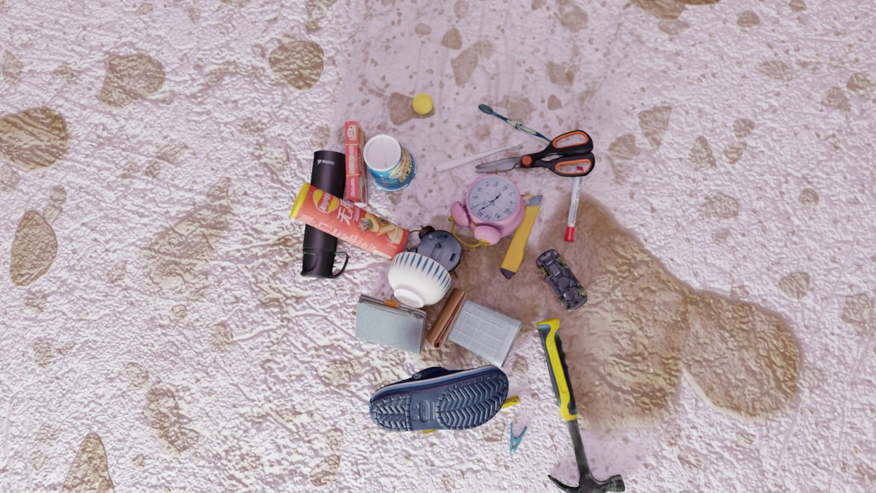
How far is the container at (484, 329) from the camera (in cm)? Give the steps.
Edge pixels: (455, 319), (511, 346)
True span parallel to the image plane ≈ 11.4 cm
Span in pixels = sqrt((511 - 455)^2 + (346 - 319)^2) = 62 px
Focal length ≈ 630 px
Distance = focal length * true span / span in pixels = 630 * 11.4 / 62 = 115.8 cm
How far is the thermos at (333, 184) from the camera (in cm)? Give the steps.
Edge pixels: (331, 150), (323, 278)
True span parallel to the image plane ≈ 24.9 cm
Span in pixels = sqrt((331 - 323)^2 + (278 - 150)^2) = 128 px
Distance = focal length * true span / span in pixels = 630 * 24.9 / 128 = 122.6 cm
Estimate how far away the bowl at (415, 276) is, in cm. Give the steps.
Edge pixels: (387, 280), (451, 280)
True span parallel to the image plane ≈ 11.6 cm
Span in pixels = 451 - 387 = 64 px
Distance = focal length * true span / span in pixels = 630 * 11.6 / 64 = 114.2 cm
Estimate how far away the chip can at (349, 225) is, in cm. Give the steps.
Edge pixels: (295, 199), (405, 246)
True span parallel to the image plane ≈ 22.2 cm
Span in pixels = sqrt((405 - 295)^2 + (246 - 199)^2) = 120 px
Distance = focal length * true span / span in pixels = 630 * 22.2 / 120 = 116.5 cm
